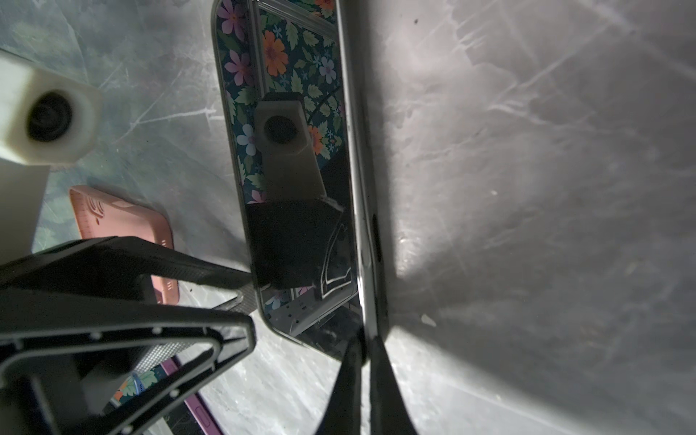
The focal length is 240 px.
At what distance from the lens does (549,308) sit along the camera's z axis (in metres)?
0.078

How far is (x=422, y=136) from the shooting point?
0.279 feet

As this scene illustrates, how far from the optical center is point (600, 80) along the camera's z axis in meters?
0.062

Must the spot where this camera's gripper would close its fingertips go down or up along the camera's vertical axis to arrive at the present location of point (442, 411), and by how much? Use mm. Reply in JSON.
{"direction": "down", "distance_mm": 30}

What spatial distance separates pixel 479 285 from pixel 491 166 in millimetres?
39

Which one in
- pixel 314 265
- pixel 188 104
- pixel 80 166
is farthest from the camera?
pixel 80 166

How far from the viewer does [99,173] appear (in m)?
0.218

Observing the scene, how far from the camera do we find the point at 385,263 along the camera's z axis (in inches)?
4.01

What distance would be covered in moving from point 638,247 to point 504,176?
0.122ft

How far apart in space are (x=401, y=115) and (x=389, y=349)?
9.3 centimetres

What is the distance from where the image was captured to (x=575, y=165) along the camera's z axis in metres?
0.068

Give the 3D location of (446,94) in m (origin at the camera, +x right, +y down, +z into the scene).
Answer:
(0.027, -0.035, 0.079)

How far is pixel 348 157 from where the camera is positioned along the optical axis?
0.099m

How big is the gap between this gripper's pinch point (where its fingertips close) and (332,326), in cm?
2.6

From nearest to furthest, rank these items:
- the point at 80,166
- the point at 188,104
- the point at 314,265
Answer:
the point at 314,265 → the point at 188,104 → the point at 80,166

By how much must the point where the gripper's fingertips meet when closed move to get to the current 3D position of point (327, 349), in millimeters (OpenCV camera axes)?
(-16, 14, 25)

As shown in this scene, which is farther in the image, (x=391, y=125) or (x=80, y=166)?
(x=80, y=166)

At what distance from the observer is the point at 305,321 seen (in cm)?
12.3

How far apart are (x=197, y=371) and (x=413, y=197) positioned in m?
0.102

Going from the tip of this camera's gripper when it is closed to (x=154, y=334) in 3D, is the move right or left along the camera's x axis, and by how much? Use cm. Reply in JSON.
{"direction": "left", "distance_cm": 7.1}

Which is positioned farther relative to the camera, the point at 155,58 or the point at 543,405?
the point at 155,58

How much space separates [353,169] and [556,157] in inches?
2.50

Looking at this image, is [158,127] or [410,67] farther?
[158,127]

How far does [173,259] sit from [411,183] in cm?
12.6

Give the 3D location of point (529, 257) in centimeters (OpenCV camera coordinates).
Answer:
(5.3, 1.4, 7.8)

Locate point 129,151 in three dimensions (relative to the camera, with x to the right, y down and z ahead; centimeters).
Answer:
(-17.8, -4.2, 18.5)

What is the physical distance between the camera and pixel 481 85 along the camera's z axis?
0.075 m
